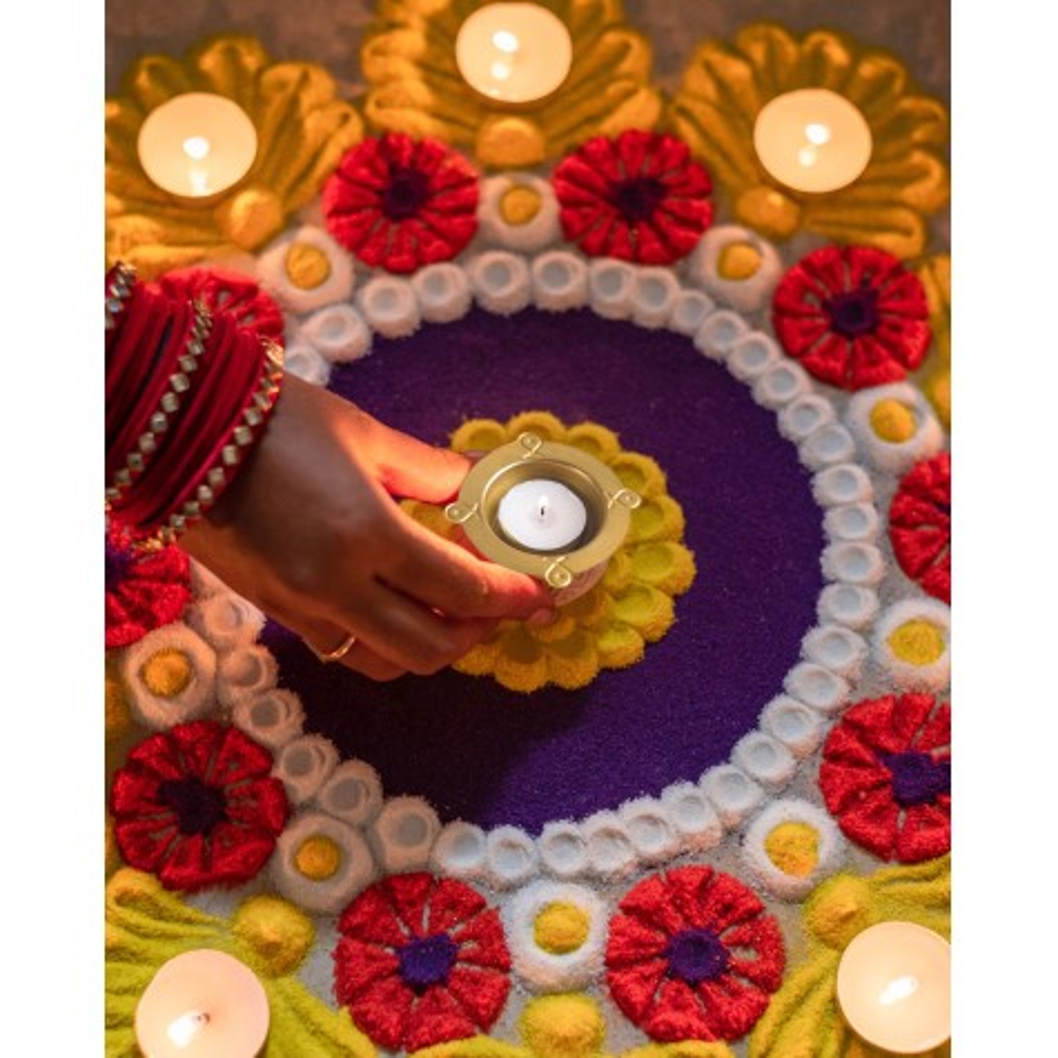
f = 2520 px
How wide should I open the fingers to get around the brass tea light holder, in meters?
The estimated width of the brass tea light holder is 0.055 m.
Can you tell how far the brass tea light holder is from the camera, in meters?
From the lens, the brass tea light holder is about 0.829 m away.
